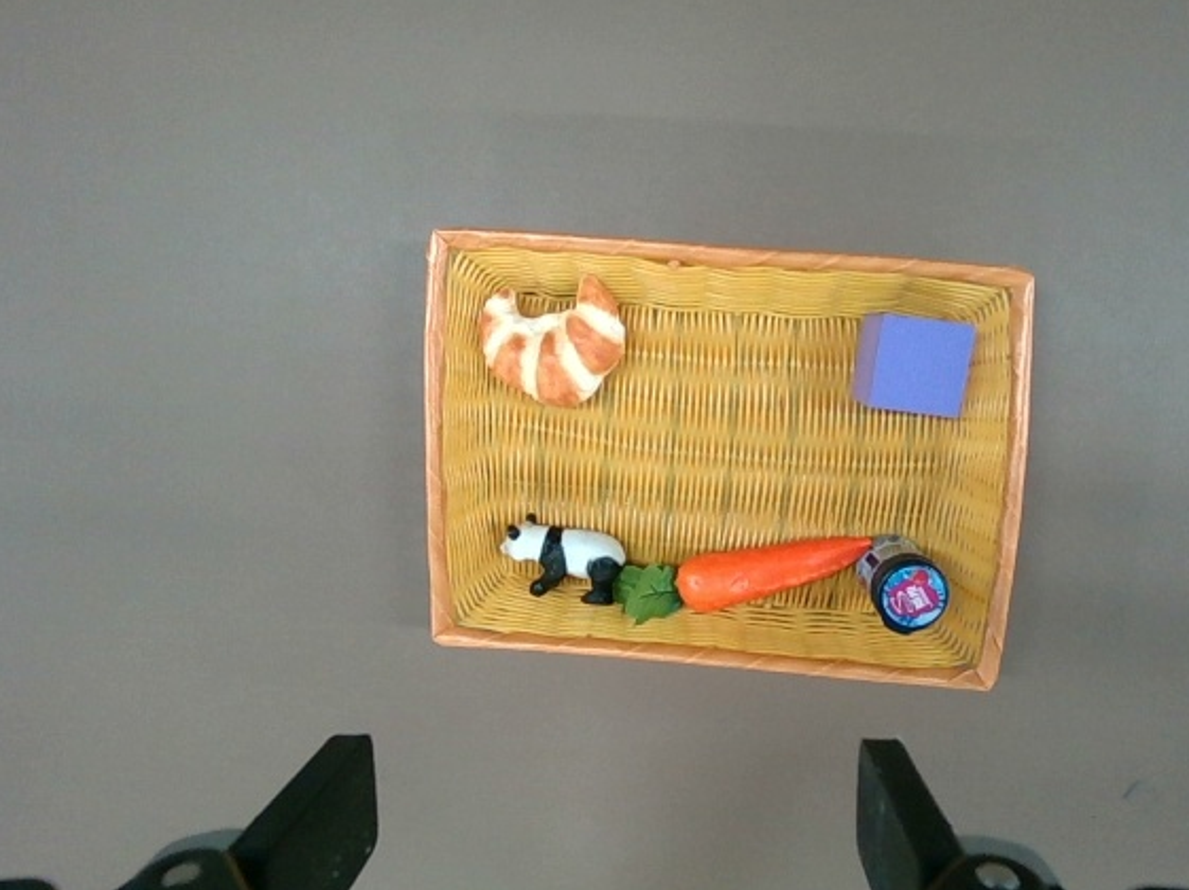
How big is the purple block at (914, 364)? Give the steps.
Actual size ~ 7.3 cm
Edge pixels: (856, 357), (968, 372)
Size in the image = sqrt((968 - 856)**2 + (372 - 357)**2) = 113 px
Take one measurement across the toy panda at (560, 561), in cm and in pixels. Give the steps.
Actual size ~ 8.7 cm
Edge pixels: (500, 547), (616, 575)
Size in the image = sqrt((616 - 500)**2 + (575 - 547)**2) = 119 px
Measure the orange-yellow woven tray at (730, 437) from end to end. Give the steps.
Actual size ~ 39.8 cm
Edge pixels: (426, 431), (1022, 480)
Size in the image = sqrt((1022 - 426)**2 + (480 - 431)**2) = 598 px
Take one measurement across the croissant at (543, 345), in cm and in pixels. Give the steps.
Actual size ~ 9.9 cm
Edge pixels: (483, 355), (623, 334)
Size in the image = sqrt((623 - 483)**2 + (355 - 334)**2) = 142 px
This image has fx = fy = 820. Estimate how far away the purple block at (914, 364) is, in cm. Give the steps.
Distance = focal length * actual size / size in the image = 820 * 7.3 / 113 = 53.0 cm
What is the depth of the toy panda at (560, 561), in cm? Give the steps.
Distance = focal length * actual size / size in the image = 820 * 8.7 / 119 = 59.9 cm
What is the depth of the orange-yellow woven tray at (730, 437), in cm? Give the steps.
Distance = focal length * actual size / size in the image = 820 * 39.8 / 598 = 54.6 cm
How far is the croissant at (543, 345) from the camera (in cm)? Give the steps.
Distance = focal length * actual size / size in the image = 820 * 9.9 / 142 = 57.2 cm
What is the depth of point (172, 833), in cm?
67.4
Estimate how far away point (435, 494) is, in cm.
56.4
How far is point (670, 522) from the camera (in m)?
0.615
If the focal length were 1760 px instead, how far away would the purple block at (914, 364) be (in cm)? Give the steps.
Distance = focal length * actual size / size in the image = 1760 * 7.3 / 113 = 113.7 cm
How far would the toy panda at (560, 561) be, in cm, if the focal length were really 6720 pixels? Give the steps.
Distance = focal length * actual size / size in the image = 6720 * 8.7 / 119 = 491.3 cm
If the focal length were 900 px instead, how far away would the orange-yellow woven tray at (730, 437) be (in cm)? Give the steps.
Distance = focal length * actual size / size in the image = 900 * 39.8 / 598 = 59.9 cm
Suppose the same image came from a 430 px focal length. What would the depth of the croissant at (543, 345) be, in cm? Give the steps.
Distance = focal length * actual size / size in the image = 430 * 9.9 / 142 = 30.0 cm
